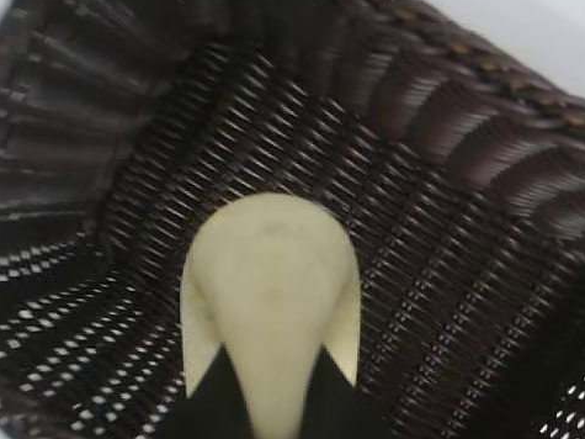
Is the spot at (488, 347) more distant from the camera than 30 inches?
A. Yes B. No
B
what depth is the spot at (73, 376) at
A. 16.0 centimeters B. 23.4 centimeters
B
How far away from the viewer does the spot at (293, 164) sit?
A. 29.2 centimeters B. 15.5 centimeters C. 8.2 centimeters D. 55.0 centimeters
A
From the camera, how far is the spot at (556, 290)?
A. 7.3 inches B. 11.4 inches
B
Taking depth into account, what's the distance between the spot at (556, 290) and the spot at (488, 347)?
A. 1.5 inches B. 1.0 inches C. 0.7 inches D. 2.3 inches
A
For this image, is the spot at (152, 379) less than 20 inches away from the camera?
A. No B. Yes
B
